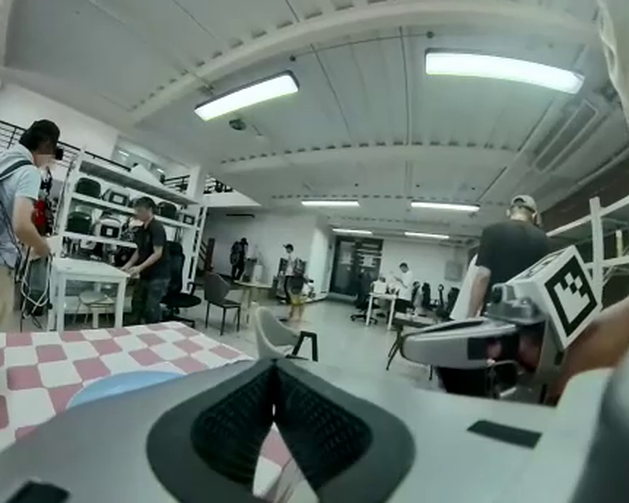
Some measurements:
[request] How much further from the lens than the plate at <118, 387> is the spot at pixel <352, 234>? No need to be exact.
[reply] 5.9 m
